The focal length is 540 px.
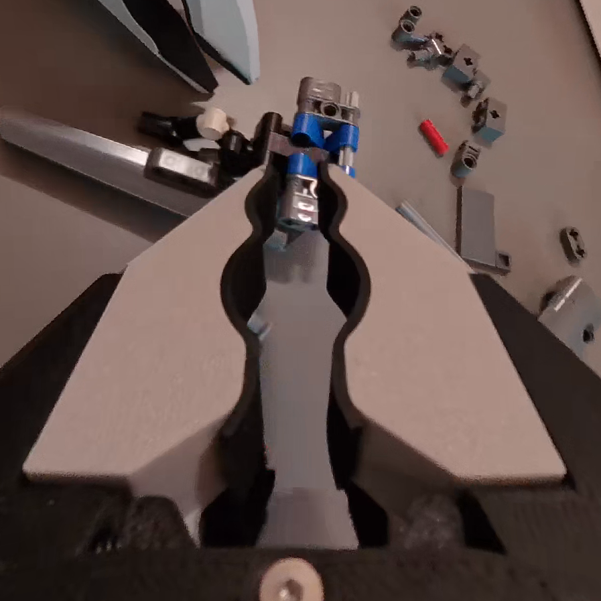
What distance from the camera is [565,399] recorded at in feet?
0.25

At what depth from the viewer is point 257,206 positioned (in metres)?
0.12

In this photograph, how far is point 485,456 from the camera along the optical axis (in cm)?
6.9

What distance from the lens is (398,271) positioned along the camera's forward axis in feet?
0.32

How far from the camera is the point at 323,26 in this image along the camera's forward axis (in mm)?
215

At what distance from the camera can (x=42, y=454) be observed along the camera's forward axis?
0.07 metres

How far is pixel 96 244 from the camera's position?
0.17 metres

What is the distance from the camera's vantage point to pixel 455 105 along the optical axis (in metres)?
0.23
